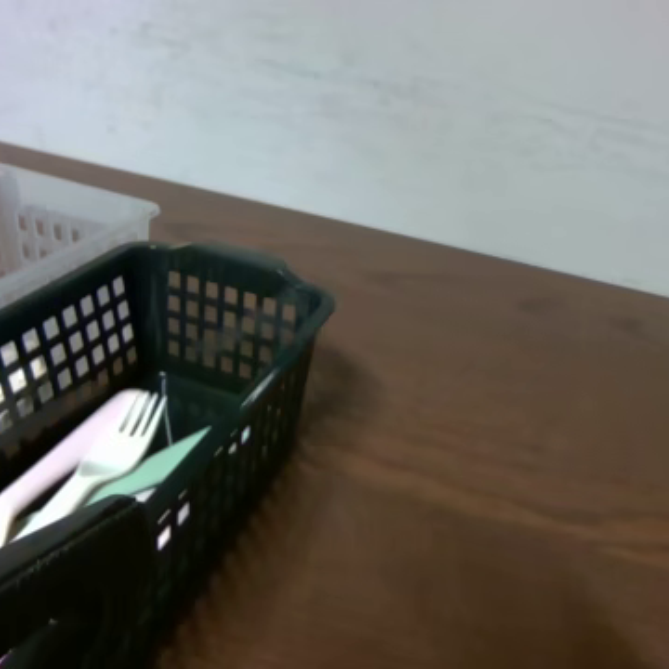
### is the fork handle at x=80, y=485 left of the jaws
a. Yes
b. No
a. Yes

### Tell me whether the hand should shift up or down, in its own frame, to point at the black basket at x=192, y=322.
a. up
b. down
b. down

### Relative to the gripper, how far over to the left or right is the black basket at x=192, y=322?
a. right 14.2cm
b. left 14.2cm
b. left 14.2cm

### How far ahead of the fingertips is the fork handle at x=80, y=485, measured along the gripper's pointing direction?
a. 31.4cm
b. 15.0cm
b. 15.0cm

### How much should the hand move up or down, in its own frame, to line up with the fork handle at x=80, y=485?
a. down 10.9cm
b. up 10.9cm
a. down 10.9cm

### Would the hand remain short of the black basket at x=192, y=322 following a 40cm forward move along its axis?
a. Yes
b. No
b. No

